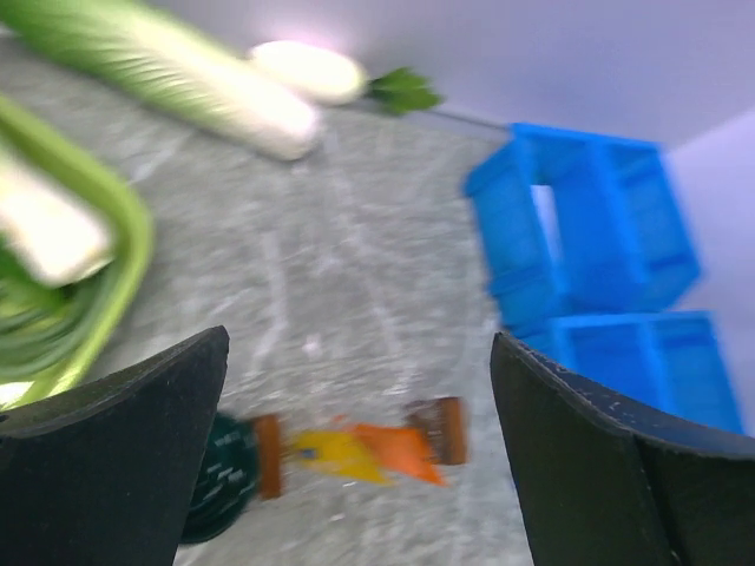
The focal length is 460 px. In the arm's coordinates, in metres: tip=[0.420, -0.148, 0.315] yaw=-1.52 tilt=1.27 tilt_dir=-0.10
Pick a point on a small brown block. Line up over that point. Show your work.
Small brown block: at (266, 425)
Spot straight below the gripper: (214, 410)
Error right in the picture ≈ 0.027 m
Error up in the picture ≈ -0.014 m
Picture right, in the arm's axes = (cos(yaw), sin(yaw)) = (cos(-1.52), sin(-1.52)) = (0.051, -0.999)
Picture up, in the arm's axes = (-sin(yaw), cos(yaw)) = (0.999, 0.051)
Move = error right * picture right + error up * picture up = 0.027 * (0.051, -0.999) + (-0.014) * (0.999, 0.051) = (-0.013, -0.028) m
Goal = tip + move = (0.420, -0.148) + (-0.013, -0.028) = (0.407, -0.176) m
Distance to move = sqrt((-0.013)^2 + (-0.028)^2) = 0.031 m
Lined up before moving (within 0.02 m)? 0.031 >= 0.02, so no
